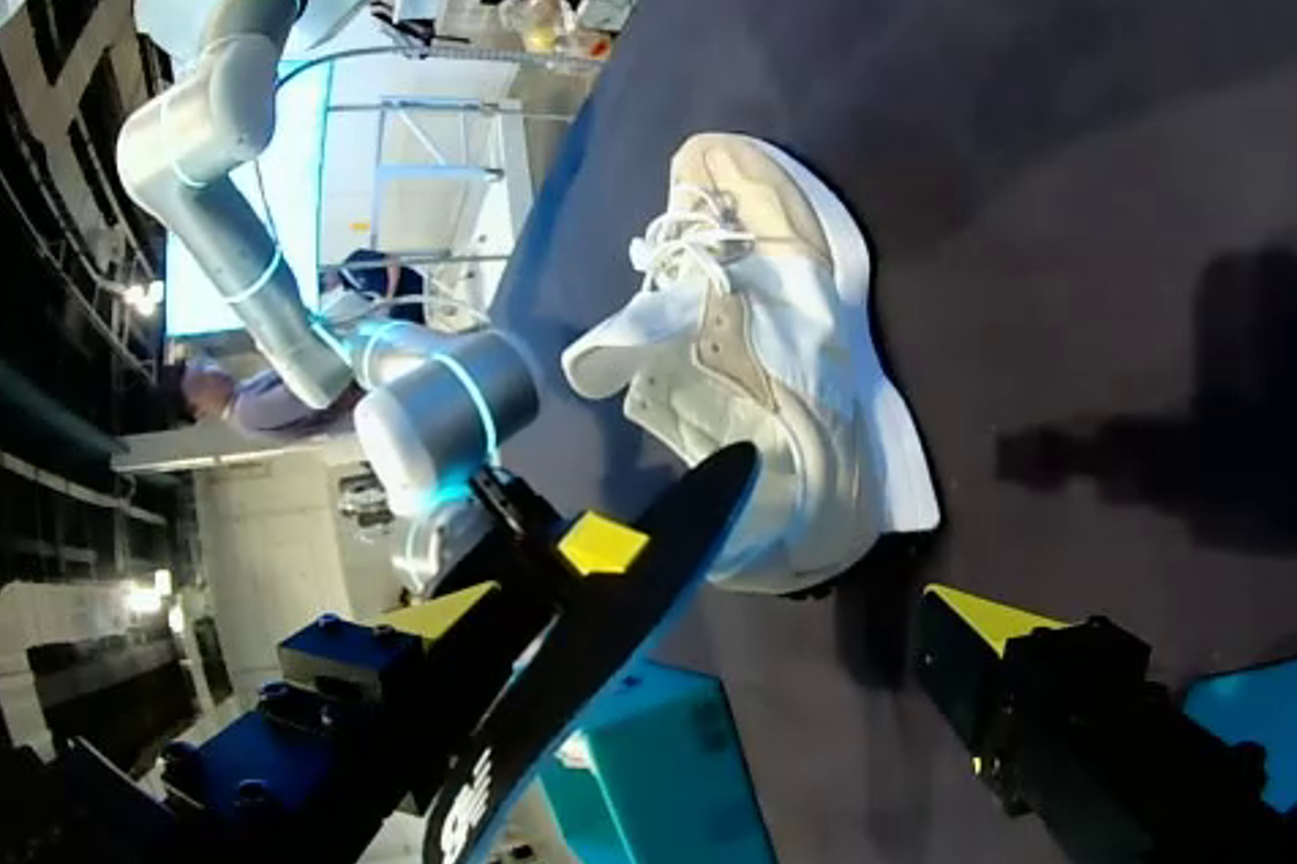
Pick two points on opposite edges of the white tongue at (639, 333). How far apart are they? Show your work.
Actual span ~ 8.3 cm
Edge pixels: (571, 386), (705, 283)
Span in the image = sqrt((705 - 571)**2 + (386 - 283)**2) = 169 px
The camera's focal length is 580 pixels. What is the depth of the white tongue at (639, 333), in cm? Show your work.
Distance = focal length * actual span / span in the image = 580 * 8.3 / 169 = 28.5 cm
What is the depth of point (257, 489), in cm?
545.3
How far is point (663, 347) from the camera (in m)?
0.282
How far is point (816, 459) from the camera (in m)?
0.255
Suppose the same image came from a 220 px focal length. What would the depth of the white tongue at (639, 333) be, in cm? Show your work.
Distance = focal length * actual span / span in the image = 220 * 8.3 / 169 = 10.8 cm
